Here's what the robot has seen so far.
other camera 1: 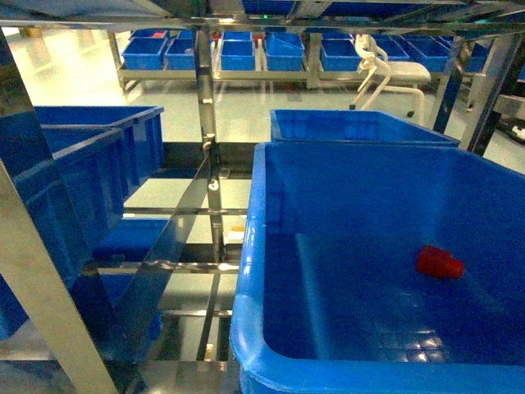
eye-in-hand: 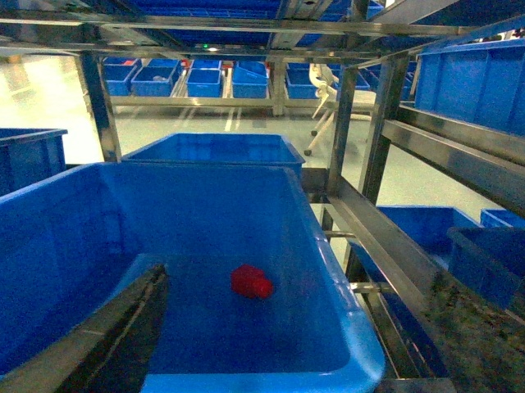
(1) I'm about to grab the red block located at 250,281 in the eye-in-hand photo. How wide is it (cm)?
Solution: 4.5 cm
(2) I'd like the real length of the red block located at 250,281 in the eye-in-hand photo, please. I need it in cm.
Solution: 6.5 cm
